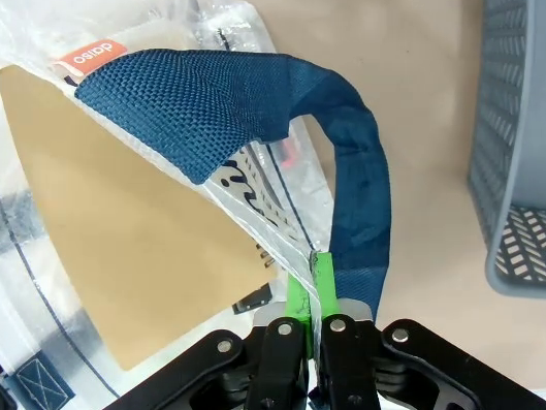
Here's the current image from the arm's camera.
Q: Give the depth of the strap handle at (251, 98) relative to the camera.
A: 5.5 in
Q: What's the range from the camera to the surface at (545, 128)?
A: 9.8 in
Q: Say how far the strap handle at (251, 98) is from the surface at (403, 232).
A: 9.0 in
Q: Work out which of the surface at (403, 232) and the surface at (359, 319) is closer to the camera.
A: The surface at (359, 319)
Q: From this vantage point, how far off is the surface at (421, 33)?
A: 10.3 in
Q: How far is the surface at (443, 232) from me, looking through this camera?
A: 12.2 in
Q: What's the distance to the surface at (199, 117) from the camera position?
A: 4.6 in
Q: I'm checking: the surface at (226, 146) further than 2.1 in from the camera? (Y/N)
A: Y
